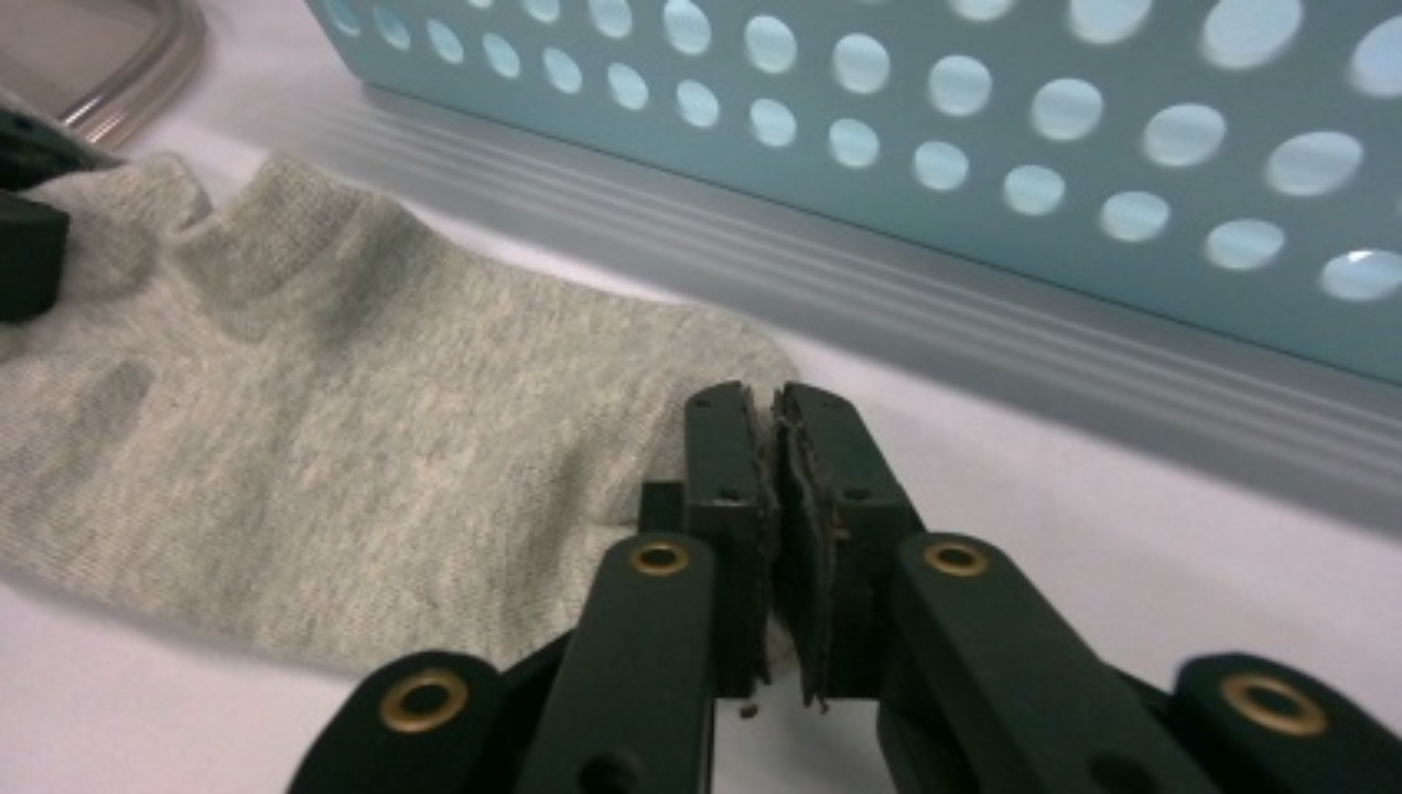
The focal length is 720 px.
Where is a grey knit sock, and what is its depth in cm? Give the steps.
Position in the image: (342, 421)
Endpoints: (301, 656), (429, 232)
Apparent size = √((429 - 301)² + (656 - 232)²) = 443 px
True size ≈ 7.5 cm
Depth = focal length × true size / apparent size = 720 × 7.5 / 443 = 12.2 cm
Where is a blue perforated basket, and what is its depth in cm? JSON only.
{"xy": [1125, 147], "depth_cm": 10.0}
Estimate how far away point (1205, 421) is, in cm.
11.4
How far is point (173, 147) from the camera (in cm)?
17.7
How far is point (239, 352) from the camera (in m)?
0.125
